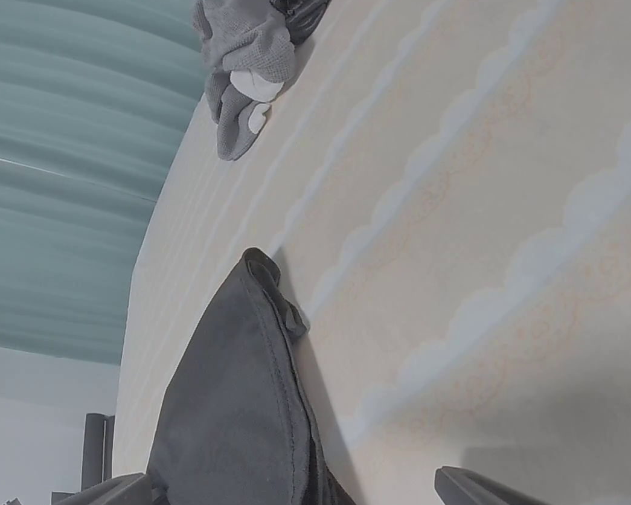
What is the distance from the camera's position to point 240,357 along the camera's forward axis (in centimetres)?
20.0

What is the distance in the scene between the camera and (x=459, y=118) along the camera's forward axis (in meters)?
0.140

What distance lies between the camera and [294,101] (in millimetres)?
304

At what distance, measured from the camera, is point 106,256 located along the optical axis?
66.21 inches

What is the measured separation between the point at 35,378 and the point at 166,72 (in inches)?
92.13

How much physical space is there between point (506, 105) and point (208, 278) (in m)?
0.327

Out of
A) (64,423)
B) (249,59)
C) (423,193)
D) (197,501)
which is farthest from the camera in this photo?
(64,423)

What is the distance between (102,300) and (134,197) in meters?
0.843

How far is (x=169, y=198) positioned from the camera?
942mm

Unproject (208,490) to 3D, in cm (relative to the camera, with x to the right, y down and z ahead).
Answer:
(-8.0, 17.8, 18.5)

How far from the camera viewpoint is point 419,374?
0.375 ft

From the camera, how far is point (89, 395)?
1.914 meters

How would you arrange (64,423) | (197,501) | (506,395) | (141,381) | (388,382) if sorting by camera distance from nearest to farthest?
1. (506,395)
2. (388,382)
3. (197,501)
4. (141,381)
5. (64,423)

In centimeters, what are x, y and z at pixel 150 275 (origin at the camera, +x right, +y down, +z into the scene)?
(-46.7, 5.2, 82.3)

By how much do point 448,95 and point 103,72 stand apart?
1.589 metres

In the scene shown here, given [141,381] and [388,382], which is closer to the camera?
[388,382]

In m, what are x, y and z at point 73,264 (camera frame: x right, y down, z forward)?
(-1.482, 0.007, 1.621)

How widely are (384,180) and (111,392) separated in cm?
277.8

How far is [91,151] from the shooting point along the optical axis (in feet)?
4.345

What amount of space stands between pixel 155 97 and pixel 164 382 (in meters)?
1.384

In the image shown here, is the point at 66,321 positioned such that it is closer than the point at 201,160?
No

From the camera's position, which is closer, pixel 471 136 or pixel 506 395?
pixel 506 395

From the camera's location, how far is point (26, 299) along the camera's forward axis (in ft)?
5.256
